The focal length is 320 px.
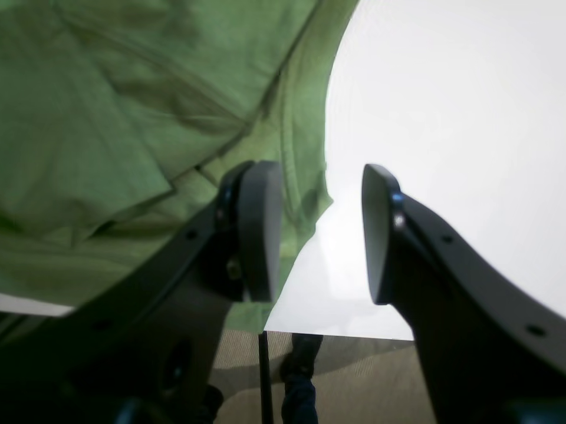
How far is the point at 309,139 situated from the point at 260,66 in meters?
0.051

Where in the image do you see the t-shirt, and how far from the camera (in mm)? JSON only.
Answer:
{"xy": [86, 117], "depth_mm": 170}

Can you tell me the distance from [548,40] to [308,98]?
0.173m

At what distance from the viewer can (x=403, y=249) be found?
0.081 meters

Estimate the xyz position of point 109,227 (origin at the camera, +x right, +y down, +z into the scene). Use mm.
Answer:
(-98, 9, 196)

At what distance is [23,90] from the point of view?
17.4 centimetres

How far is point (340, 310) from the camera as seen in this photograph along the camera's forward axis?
0.773ft

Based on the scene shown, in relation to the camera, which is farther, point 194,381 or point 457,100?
point 457,100

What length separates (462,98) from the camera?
0.205 metres

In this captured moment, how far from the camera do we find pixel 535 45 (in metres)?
0.200

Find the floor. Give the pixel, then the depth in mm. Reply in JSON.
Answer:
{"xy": [351, 371], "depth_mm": 1108}

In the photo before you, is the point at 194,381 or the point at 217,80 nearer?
the point at 194,381

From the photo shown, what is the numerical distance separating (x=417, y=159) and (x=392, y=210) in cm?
14.8

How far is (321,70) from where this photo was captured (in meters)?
0.190

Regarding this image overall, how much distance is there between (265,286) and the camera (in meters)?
0.093

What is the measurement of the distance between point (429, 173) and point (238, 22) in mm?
150

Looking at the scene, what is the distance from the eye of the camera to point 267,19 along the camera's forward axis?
0.171m

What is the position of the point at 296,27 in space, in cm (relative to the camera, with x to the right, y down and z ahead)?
(0.8, -9.8, 17.2)

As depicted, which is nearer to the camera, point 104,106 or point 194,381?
point 194,381
